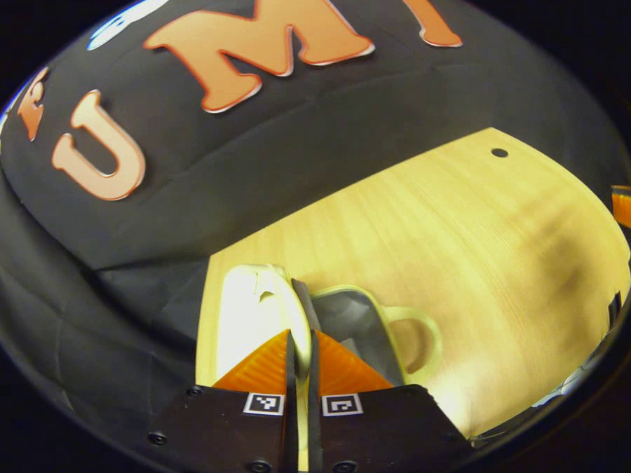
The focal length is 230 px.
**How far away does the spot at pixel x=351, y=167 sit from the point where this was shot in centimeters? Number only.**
58

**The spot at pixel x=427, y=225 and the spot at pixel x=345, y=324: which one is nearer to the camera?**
spot at pixel x=345, y=324

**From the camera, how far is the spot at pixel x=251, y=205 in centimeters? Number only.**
60

